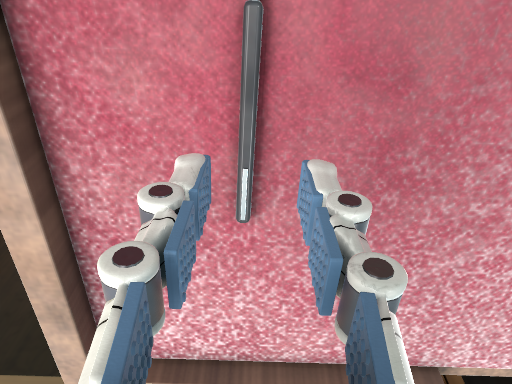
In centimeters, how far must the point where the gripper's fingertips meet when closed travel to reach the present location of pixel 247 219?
8.8

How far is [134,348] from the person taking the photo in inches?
2.99

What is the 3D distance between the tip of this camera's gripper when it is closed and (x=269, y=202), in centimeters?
9.1

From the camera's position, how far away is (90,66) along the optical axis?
19.0 centimetres

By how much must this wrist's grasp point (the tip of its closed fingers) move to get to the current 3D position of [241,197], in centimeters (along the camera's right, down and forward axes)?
(-0.8, -0.2, 7.7)

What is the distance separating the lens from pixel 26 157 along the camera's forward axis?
0.662ft

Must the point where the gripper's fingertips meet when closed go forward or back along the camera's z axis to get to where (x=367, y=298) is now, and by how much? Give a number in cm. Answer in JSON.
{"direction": "back", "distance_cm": 5.2}

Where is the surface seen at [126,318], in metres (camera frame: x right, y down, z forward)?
(-0.027, 0.027, 0.080)

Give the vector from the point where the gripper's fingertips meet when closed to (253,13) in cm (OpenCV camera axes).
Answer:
(-0.1, -8.4, 2.7)

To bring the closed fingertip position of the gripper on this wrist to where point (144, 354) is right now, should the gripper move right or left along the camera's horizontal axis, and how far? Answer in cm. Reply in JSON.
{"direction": "left", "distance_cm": 2.6}

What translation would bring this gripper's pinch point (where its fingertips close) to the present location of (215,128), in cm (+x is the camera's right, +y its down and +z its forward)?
(-2.2, -4.0, 6.6)

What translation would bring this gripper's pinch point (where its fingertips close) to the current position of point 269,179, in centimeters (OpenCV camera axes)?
(0.9, -1.2, 8.2)

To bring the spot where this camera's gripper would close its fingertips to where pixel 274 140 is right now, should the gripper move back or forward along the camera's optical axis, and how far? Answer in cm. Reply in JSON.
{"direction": "forward", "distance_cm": 6.9}

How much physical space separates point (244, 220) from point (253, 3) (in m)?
0.117

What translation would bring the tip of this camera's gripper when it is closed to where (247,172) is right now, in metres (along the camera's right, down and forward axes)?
(-0.004, -0.016, 0.068)

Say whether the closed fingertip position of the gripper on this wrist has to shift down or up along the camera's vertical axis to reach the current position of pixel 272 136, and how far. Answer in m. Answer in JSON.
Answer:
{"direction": "up", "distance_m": 0.035}

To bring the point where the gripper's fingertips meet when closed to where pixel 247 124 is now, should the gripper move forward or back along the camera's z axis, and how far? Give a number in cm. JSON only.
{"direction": "forward", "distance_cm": 5.5}

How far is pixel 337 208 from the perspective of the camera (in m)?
0.119
